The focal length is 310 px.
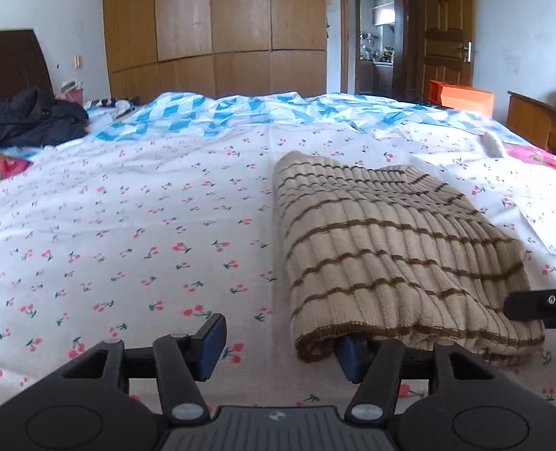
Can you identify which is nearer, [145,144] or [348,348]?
[348,348]

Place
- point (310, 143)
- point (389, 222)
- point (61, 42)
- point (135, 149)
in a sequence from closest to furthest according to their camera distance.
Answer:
point (389, 222), point (310, 143), point (135, 149), point (61, 42)

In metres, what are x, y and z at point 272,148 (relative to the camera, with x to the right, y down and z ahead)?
(-0.009, -0.122, 0.475)

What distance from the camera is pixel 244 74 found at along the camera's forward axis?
203.6 centimetres

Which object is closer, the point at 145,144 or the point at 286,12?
the point at 145,144

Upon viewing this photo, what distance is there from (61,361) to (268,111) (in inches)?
28.11

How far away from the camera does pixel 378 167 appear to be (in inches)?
16.48

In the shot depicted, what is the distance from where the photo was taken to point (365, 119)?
2.397 feet

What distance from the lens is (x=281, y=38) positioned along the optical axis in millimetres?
1919

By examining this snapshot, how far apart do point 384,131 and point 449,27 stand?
7.839 feet

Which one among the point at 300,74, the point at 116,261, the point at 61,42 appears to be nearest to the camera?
the point at 116,261

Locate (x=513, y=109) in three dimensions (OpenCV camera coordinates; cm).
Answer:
(125.1, -65.7, 118.5)

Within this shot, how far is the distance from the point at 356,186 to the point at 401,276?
15.8cm

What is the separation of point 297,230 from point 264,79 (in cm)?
216.8

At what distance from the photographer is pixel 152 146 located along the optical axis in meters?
0.562

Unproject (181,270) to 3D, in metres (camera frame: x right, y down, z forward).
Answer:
(-0.077, 0.035, 0.234)

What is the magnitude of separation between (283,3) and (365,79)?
3081 mm

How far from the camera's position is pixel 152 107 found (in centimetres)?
103.3

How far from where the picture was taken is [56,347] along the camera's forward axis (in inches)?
6.34

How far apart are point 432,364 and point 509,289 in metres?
0.139

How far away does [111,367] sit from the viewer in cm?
7.0

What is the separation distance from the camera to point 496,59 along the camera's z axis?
1.615 m

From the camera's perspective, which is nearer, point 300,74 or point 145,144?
point 145,144
